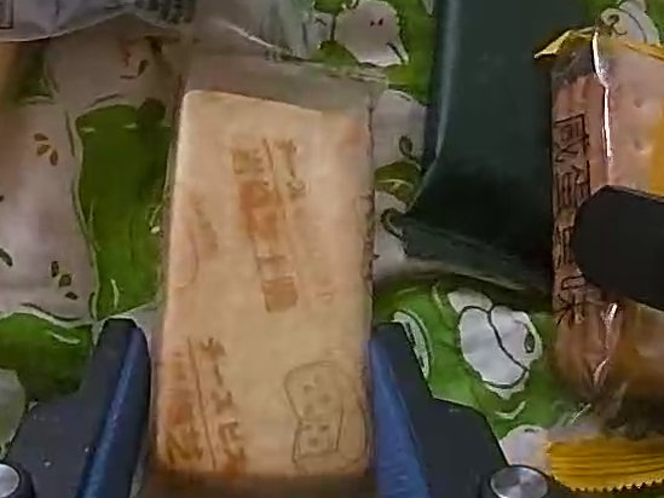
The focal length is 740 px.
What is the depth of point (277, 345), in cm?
11.1
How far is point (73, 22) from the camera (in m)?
0.120
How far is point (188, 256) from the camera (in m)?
0.116
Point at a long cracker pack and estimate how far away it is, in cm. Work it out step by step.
Location: (269, 282)
Edge pixels: (165, 291), (371, 314)
Size in pixels = sqrt((371 - 165)**2 + (314 - 291)**2) = 207 px
True size ~ 3.3 cm
Depth = focal length * true size / size in pixels = 740 * 3.3 / 207 = 11.8 cm
